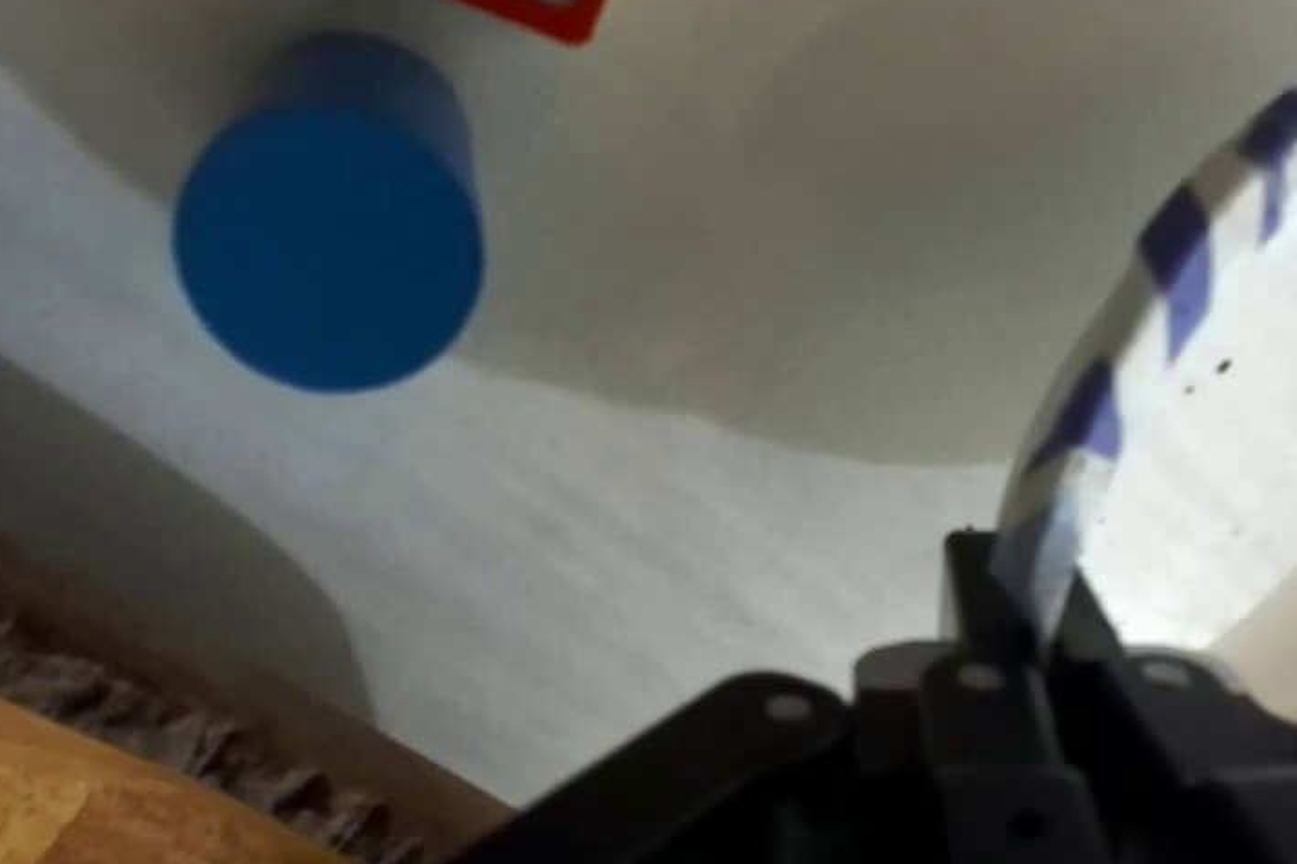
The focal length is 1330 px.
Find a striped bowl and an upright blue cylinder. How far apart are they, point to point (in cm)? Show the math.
Striped bowl: pixel (1270, 397), depth: about 23.3 cm
Upright blue cylinder: pixel (331, 250), depth: about 13.5 cm
Gap in the image plane: about 13.3 cm
Depth gap = 23.3 - 13.5 = 9.8 cm
Distance = sqrt(gap in the image plane^2 + depth gap^2) = sqrt(13.3^2 + 9.8^2) = 16.5 cm
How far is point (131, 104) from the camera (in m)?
0.178
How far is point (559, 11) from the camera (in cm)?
15.9
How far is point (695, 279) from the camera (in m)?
0.206
